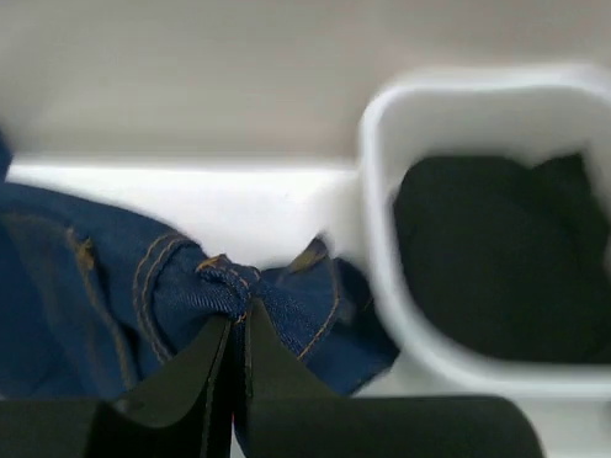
width of the dark cloth at pixel (504, 238)? Measure in mm. No need to be exact.
=> 199
